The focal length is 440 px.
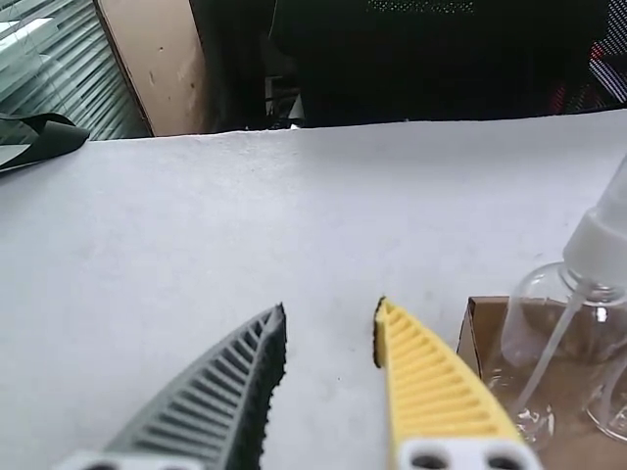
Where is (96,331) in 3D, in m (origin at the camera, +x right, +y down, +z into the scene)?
(-0.139, 0.062, 0.283)

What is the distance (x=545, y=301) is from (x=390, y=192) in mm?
207

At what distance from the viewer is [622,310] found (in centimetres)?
14.8

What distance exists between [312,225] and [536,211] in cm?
16.4

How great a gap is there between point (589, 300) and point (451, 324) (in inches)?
4.75

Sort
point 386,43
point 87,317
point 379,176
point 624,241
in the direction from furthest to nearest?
point 386,43 → point 379,176 → point 87,317 → point 624,241

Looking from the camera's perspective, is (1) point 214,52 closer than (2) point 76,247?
No

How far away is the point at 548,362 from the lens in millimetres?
168

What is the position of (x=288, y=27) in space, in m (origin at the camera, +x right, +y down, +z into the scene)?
(-0.029, -0.239, 0.511)

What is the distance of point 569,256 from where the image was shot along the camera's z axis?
14.9 cm

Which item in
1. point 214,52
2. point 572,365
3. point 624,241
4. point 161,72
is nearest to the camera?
point 624,241

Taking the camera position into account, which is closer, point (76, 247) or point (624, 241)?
point (624, 241)

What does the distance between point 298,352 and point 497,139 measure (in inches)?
10.74

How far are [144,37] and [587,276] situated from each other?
3.322 feet

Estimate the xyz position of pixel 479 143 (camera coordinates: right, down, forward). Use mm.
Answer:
(149, -82, 398)

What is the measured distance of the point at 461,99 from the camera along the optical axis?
527mm

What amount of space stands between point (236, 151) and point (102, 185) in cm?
12.6

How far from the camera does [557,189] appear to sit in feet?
1.10

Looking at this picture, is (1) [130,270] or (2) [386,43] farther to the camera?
(2) [386,43]

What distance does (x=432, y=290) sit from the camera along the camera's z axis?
0.28 m

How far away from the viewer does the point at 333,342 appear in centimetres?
26.1

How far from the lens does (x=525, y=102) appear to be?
520 millimetres

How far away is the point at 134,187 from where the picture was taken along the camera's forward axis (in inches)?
15.73
